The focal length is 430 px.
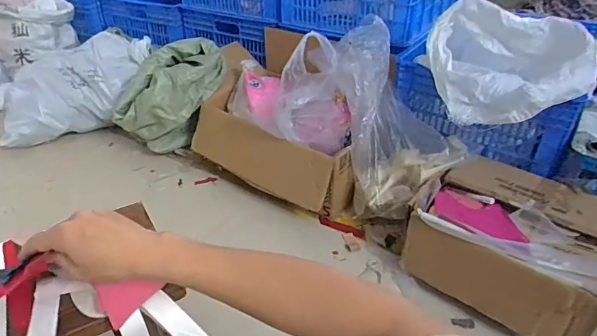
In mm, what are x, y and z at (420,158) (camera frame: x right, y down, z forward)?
(324, -25, 1166)

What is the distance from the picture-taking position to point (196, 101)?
1.39 m

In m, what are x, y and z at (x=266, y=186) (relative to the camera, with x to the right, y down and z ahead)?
(-0.098, 0.055, 1.298)

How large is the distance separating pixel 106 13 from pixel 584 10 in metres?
2.46

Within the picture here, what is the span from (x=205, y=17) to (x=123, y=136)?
1.855 ft

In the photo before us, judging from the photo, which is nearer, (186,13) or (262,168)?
(262,168)

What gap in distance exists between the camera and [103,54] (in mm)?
1548

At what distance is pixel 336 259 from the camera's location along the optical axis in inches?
46.42

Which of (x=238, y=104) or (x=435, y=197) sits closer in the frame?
(x=435, y=197)

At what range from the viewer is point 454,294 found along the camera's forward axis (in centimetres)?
103.3

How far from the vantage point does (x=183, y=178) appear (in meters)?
1.43

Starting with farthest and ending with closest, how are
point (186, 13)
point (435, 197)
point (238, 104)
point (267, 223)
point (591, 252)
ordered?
point (186, 13) > point (238, 104) > point (267, 223) > point (435, 197) > point (591, 252)

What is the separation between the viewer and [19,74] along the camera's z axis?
157.4 cm

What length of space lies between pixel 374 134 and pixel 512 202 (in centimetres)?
37.2

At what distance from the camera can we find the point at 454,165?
3.750 ft

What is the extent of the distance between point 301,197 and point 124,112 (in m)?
0.65

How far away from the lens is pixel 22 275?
433mm

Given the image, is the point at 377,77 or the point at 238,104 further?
the point at 238,104

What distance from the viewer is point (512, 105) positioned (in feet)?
3.21

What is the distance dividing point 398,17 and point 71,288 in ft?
3.59

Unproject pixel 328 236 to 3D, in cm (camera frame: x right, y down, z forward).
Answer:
(8.4, 19.1, 122.7)

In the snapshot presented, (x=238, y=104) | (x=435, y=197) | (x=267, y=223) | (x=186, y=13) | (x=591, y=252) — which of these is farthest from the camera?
(x=186, y=13)

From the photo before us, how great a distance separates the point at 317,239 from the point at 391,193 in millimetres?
240
